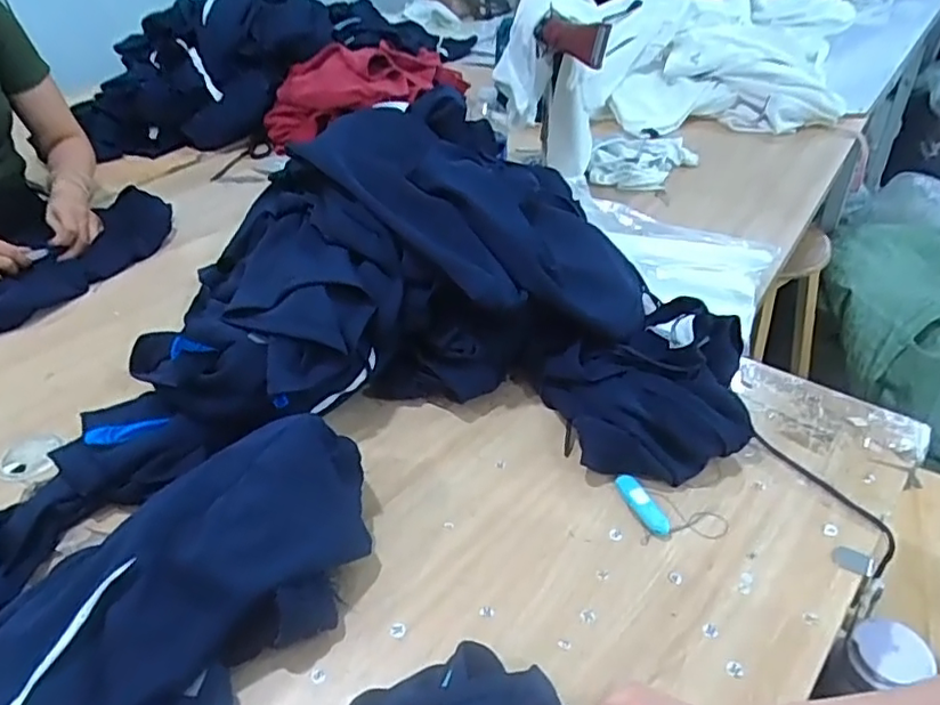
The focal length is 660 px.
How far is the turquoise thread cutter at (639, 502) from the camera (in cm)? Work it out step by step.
Opposite edges: (618, 476), (667, 536)
Real size parallel to the image plane ≈ 7.0 cm
Apparent size = √((667 − 618)² + (536 − 476)²) = 77 px
Distance from the camera = focal length × real size / apparent size = 660 × 7.0 / 77 = 60.0 cm
